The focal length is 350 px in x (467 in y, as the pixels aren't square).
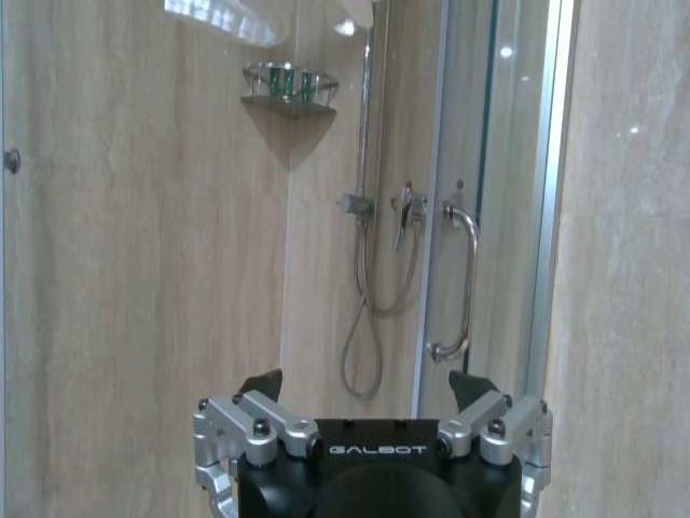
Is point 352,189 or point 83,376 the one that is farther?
point 352,189

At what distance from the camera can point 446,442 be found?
4.78 inches

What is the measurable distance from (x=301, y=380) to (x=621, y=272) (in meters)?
0.929

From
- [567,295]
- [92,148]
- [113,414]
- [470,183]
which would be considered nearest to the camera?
[470,183]

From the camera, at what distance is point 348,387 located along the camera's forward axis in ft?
3.542

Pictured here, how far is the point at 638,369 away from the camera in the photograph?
0.623 m

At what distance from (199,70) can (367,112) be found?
48.7cm

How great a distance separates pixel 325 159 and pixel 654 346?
899 millimetres

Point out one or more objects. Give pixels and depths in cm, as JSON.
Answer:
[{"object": "corner shelf", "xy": [287, 89], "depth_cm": 111.8}, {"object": "shower hose", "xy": [367, 281], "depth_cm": 103.3}]

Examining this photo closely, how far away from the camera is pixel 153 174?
934 mm

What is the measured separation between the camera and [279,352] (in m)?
1.293

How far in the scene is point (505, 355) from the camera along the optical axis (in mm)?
755

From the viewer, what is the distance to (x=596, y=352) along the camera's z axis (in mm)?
662

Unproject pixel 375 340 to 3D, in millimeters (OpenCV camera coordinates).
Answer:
(78, 167, 1015)

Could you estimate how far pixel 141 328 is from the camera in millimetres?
940

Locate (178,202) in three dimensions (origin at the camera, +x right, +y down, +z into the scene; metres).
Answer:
(-0.480, -0.128, 0.988)

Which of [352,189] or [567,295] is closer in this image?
[567,295]

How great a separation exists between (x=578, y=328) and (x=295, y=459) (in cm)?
72.8
